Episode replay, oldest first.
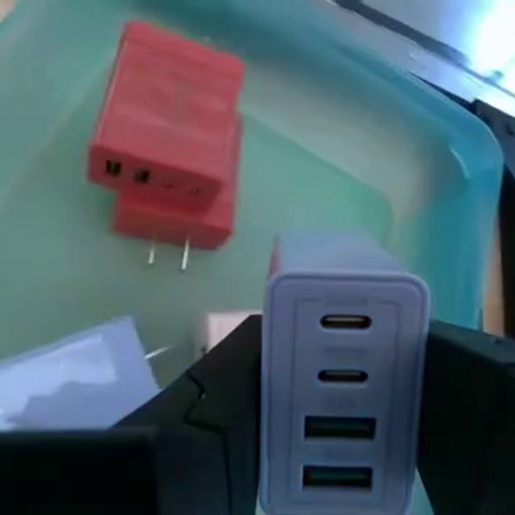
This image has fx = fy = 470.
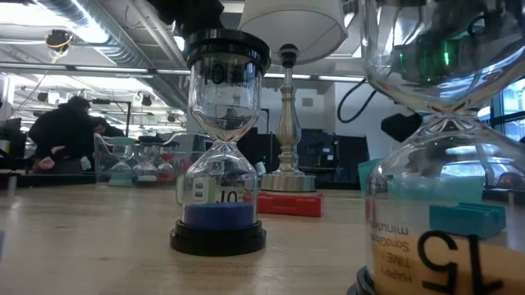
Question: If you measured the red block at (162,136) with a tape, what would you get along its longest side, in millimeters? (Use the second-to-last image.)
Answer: 63 mm

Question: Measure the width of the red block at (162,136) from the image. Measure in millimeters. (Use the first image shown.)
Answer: 43 mm

